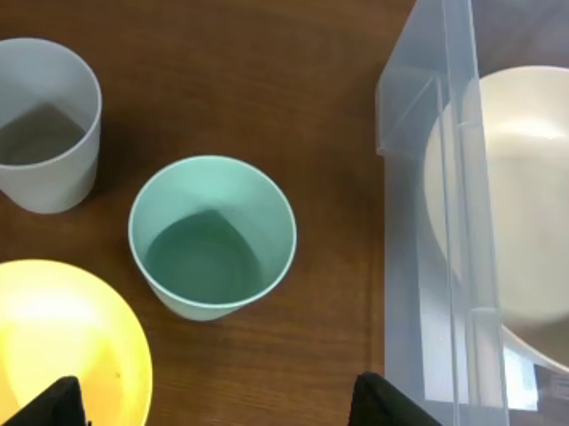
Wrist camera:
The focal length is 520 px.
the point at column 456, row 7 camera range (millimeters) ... 268
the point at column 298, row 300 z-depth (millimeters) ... 328
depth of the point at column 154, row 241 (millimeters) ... 295
